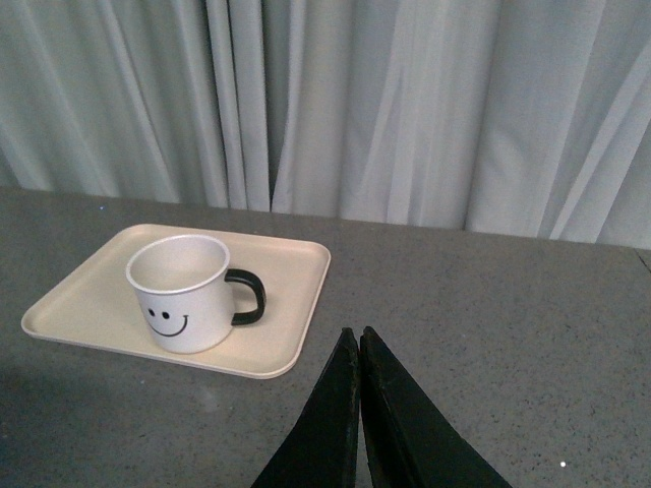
1. Tell which is farther away: the mug at column 181, row 293 or the plate at column 71, row 306.
the plate
2. Would you mind estimating how wide the mug at column 181, row 293 is?
I'd say 89 millimeters.
